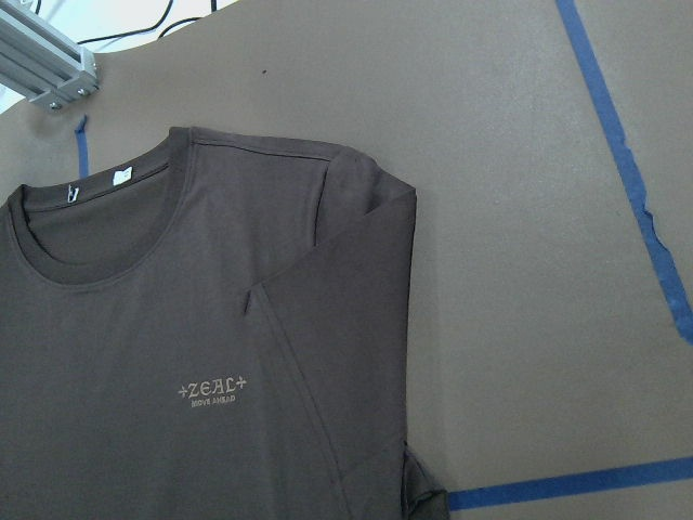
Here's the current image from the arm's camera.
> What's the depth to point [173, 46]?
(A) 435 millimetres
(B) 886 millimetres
A
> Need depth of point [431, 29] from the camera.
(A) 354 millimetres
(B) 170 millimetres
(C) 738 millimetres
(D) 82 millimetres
A
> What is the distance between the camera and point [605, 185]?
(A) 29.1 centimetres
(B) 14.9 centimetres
A
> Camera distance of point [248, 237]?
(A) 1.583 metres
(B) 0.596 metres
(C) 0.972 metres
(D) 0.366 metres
D
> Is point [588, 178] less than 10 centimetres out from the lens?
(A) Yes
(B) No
B
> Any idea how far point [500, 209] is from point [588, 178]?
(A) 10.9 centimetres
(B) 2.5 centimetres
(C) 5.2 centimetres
C
